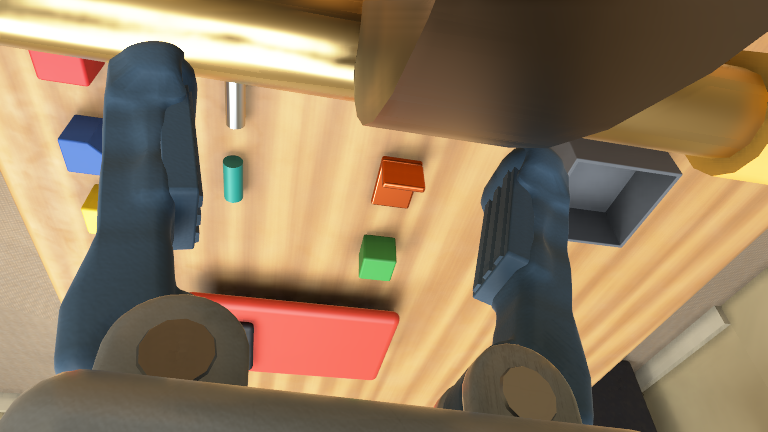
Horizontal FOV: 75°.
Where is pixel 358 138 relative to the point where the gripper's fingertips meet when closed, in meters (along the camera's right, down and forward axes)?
(-0.019, -0.058, 0.383)

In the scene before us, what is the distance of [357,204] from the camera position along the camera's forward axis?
1.875ft

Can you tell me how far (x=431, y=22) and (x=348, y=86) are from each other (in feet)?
0.34

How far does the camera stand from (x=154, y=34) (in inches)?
5.30

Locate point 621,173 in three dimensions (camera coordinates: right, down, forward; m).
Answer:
(0.257, -0.046, 0.541)

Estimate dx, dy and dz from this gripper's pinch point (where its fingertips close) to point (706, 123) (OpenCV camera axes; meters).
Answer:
(0.111, -0.009, 0.039)

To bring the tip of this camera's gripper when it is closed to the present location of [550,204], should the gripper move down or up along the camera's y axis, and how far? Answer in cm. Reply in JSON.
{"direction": "down", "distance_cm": 1.8}

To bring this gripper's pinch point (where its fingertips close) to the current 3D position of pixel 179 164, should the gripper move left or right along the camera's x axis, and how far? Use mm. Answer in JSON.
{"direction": "left", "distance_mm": 28}

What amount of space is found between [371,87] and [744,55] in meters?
0.15

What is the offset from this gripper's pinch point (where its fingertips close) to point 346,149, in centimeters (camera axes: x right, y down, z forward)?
(-3.2, -4.8, 39.3)

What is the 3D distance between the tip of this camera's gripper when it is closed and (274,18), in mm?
43

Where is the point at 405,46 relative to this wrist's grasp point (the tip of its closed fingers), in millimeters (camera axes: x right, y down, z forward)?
(9, 1, -64)

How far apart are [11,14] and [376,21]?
10.3 cm

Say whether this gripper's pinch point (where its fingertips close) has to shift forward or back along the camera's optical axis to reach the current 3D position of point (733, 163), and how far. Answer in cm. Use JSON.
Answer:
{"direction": "forward", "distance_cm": 5.0}

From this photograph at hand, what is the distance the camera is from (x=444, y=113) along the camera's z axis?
70 millimetres

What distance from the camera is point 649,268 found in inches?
26.40

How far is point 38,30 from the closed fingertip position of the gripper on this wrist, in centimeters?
9.1

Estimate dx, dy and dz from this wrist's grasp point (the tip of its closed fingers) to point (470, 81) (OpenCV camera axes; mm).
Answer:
(17, 5, -63)

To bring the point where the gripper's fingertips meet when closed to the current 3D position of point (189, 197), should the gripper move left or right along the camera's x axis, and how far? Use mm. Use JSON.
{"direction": "left", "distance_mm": 25}

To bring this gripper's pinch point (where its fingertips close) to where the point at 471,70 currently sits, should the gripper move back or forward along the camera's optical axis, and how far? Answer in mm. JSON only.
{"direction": "back", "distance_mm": 66}
